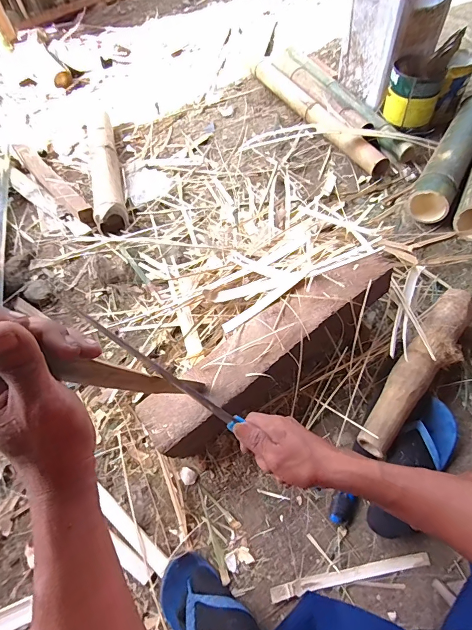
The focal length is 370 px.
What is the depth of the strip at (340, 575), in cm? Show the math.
Opposite edges: (270, 595), (429, 556)
Actual span ≈ 29.1 cm
Apparent span = √((429 − 270)² + (595 − 556)²) = 164 px
Distance = focal length × actual span ÷ apparent span = 370 × 29.1 ÷ 164 = 65.7 cm
